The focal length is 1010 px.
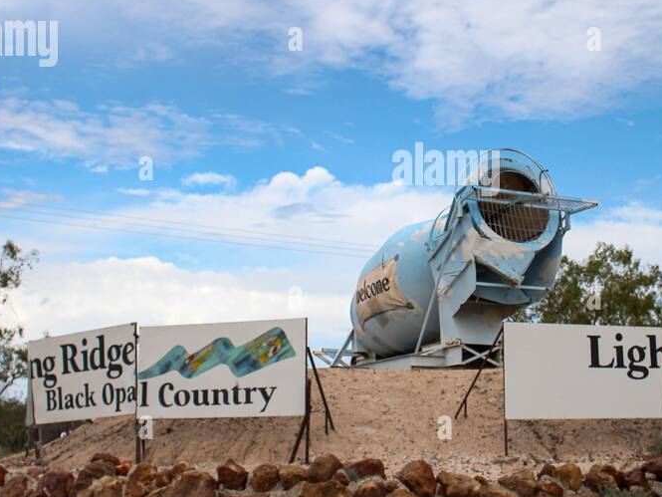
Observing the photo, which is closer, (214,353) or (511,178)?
(214,353)

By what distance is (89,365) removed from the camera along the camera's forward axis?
1844 centimetres

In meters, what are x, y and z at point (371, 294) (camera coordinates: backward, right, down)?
(-26.16, 1.07, 1.18)

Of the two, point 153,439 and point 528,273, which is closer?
point 153,439

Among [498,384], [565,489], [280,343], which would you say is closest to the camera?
[565,489]

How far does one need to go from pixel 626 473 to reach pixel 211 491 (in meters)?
5.62

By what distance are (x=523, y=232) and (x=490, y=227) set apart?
0.89 meters

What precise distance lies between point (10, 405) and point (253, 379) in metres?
38.2

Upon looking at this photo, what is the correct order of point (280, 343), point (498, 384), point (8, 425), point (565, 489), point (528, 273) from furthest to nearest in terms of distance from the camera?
1. point (8, 425)
2. point (528, 273)
3. point (498, 384)
4. point (280, 343)
5. point (565, 489)

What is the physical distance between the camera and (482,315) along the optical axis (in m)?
22.5

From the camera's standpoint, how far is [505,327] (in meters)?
15.8

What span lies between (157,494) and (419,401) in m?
6.38

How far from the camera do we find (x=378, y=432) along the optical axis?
55.9 ft

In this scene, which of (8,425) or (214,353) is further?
(8,425)

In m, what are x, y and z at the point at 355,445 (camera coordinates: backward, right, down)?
(-16.59, 0.42, 3.20)

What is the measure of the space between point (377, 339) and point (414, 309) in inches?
96.5

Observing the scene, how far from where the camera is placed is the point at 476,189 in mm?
21954

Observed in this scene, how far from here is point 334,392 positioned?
1891cm

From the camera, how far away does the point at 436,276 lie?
22.9 meters

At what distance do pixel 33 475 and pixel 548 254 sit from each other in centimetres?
1206

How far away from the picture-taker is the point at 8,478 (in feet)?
54.6

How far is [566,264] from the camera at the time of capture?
43.8 meters

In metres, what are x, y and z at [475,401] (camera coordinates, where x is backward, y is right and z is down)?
(-18.34, 2.63, 2.80)
